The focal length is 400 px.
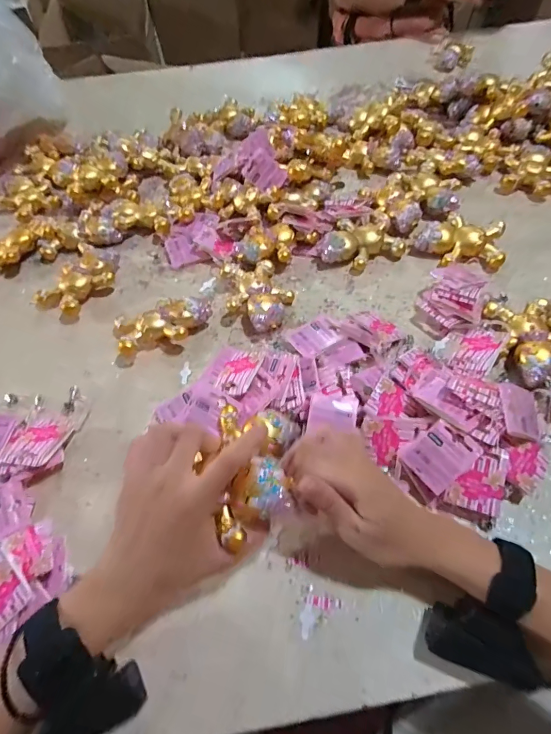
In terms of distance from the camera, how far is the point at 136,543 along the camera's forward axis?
0.284 m

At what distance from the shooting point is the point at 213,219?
23.08 inches

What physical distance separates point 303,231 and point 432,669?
48.7 centimetres

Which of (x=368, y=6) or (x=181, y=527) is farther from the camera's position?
(x=368, y=6)

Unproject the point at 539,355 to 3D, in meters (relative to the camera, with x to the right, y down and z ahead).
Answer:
(0.271, -0.011, 0.408)

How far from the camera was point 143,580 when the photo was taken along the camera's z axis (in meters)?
0.281

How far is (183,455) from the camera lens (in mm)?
294

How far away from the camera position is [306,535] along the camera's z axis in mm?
355

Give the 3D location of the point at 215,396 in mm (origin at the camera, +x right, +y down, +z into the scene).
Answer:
(-62, 30, 407)

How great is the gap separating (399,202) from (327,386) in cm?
31.8

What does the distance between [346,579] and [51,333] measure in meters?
0.437

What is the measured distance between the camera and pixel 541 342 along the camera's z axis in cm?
41.3

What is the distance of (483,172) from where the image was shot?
25.17 inches

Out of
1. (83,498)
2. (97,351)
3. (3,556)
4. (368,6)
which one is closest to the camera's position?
(3,556)

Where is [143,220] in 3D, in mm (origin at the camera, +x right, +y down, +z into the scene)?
(-190, -211, 570)

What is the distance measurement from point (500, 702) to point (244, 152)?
2.405 ft

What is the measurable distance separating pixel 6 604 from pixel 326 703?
0.831ft

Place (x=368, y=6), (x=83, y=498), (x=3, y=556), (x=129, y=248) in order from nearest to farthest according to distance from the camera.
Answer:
(x=3, y=556) → (x=83, y=498) → (x=129, y=248) → (x=368, y=6)

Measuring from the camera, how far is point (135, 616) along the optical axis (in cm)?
28.6

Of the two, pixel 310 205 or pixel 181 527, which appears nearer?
pixel 181 527

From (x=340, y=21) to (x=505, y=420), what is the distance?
132.2 cm

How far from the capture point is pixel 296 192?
588 millimetres

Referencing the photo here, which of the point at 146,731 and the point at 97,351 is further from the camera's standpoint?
the point at 97,351
